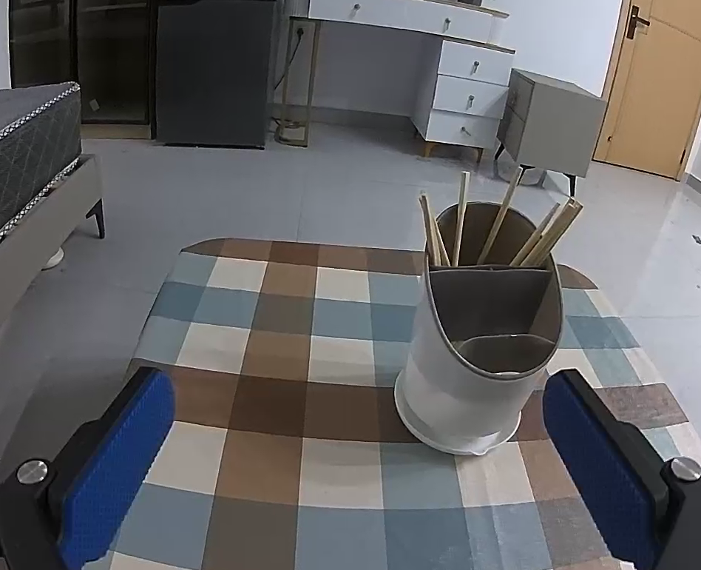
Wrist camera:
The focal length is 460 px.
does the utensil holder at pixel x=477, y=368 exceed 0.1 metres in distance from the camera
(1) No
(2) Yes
(2)

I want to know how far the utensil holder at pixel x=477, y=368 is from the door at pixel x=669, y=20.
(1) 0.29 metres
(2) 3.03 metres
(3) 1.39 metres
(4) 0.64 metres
(2)

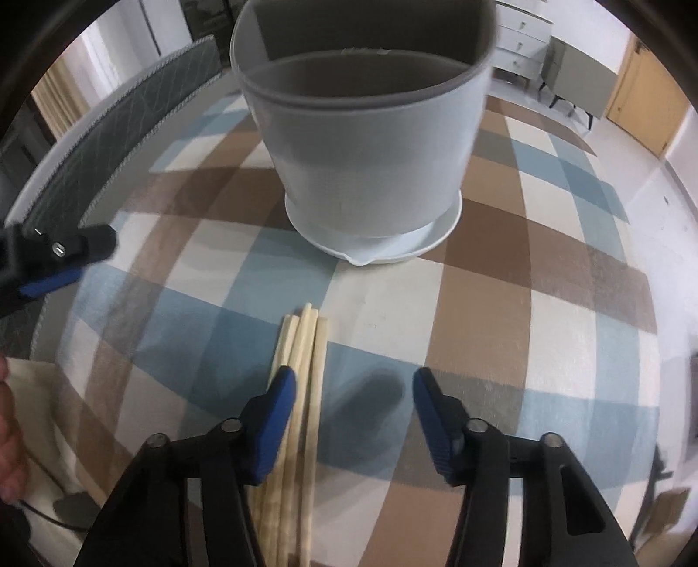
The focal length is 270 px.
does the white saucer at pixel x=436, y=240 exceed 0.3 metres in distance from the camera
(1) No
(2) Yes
(1)

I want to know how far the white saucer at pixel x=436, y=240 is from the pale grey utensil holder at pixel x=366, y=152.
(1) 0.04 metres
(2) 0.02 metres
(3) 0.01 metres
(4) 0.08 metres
(4)

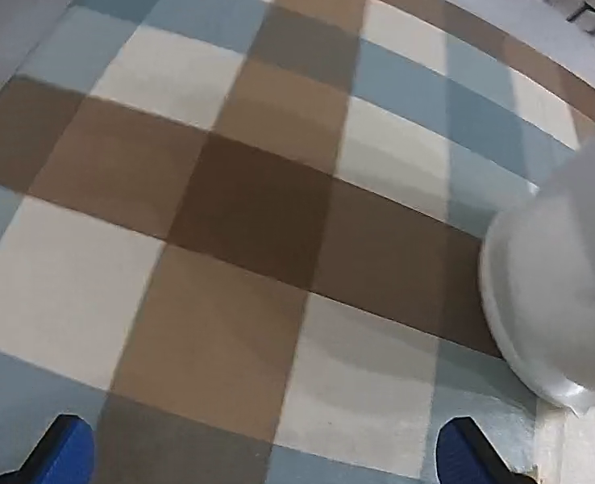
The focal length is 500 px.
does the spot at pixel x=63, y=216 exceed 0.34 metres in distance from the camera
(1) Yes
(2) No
(2)

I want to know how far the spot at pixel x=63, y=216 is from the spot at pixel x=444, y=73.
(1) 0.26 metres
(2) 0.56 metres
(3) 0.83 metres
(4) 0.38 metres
(1)

